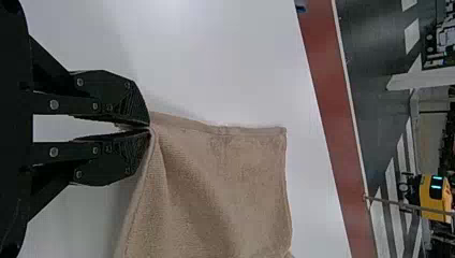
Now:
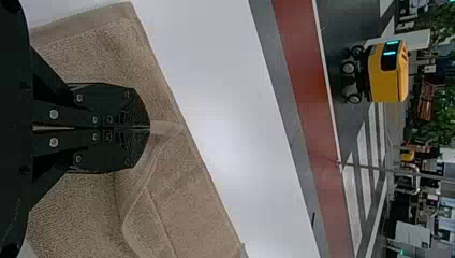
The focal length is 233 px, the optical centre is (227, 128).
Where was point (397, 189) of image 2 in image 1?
[434, 237]
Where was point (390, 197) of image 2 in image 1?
[426, 245]
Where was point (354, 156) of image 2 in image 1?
[383, 190]
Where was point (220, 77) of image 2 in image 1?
[278, 76]
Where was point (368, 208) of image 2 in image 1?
[401, 252]
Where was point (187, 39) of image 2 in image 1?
[258, 43]
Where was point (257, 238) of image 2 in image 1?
[299, 222]
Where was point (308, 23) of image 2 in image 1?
[334, 56]
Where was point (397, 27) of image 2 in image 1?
[425, 64]
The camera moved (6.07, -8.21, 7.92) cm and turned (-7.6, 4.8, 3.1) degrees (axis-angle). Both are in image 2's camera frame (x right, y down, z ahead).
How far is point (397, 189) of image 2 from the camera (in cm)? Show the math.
Same point in image 1: (434, 237)
Lens distortion: small
With the camera's turn undone = (434, 237) rotated by (7.6, -4.8, -3.1) degrees = (397, 186)
Shift in y = 186 − 189 = -3 px, too small to triangulate
Depth by eye ≈ 730.8 cm
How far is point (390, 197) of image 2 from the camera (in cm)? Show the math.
Same point in image 1: (426, 245)
Lens distortion: small
With the camera's turn undone = (426, 245) rotated by (7.6, -4.8, -3.1) degrees = (390, 194)
Shift in y = 194 − 197 = -3 px, too small to triangulate
Depth by eye ≈ 729.8 cm
